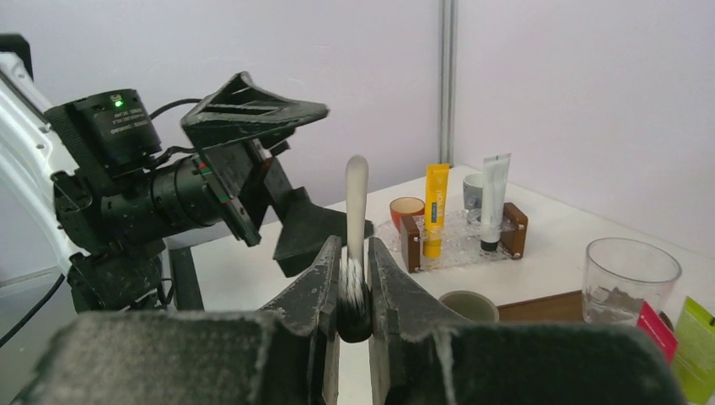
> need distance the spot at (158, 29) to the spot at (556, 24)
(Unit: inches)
Estimated: 28.1 inches.
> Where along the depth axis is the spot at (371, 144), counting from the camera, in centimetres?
It's 91.2 centimetres away.
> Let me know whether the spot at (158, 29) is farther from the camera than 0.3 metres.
yes
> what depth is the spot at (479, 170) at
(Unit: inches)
About 37.3 inches.
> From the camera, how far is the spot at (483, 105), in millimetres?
873 millimetres.
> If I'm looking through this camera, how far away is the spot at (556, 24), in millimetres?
It's about 662 millimetres away.
